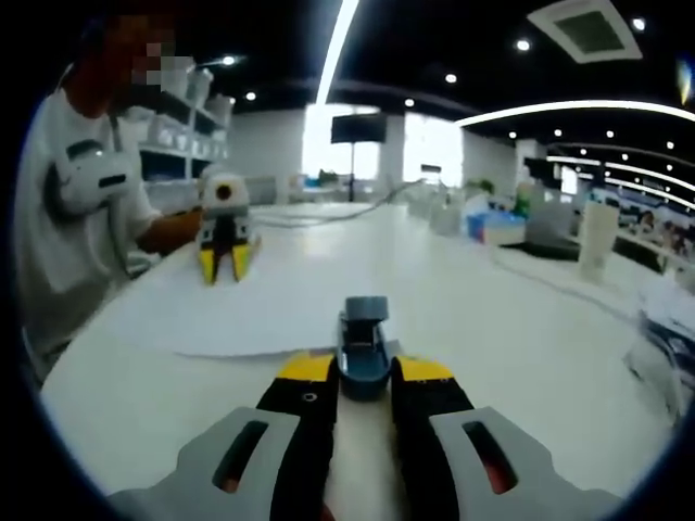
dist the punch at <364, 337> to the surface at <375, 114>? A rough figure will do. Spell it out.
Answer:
eight feet
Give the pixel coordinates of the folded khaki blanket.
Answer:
no folded khaki blanket in view
